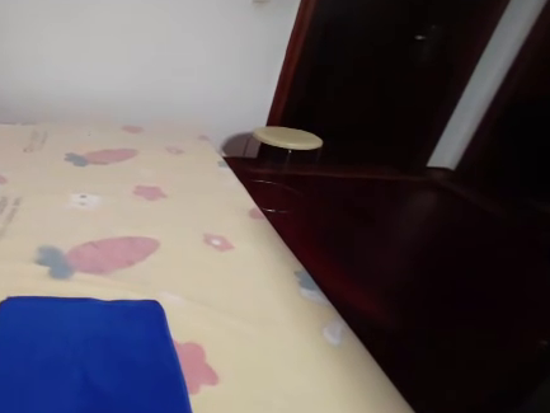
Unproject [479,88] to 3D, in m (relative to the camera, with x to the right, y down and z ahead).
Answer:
(1.135, -0.956, 3.005)

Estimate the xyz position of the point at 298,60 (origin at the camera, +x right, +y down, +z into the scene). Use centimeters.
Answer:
(17.9, -96.9, 218.0)

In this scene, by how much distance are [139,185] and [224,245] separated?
1.156ft

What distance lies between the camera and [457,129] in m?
3.245

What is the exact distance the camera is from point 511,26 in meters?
2.650

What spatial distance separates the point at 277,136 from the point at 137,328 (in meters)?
1.578

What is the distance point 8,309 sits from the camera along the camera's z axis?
0.696 metres

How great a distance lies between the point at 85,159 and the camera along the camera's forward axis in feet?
4.205

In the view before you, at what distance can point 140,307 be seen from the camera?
31.75 inches

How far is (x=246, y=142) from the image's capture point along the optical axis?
2256 mm

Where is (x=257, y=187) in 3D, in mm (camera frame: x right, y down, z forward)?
(-69, -128, 2537)

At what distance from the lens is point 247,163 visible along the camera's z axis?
8.905ft

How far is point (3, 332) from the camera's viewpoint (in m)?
0.663

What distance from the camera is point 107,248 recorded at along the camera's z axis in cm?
91.8
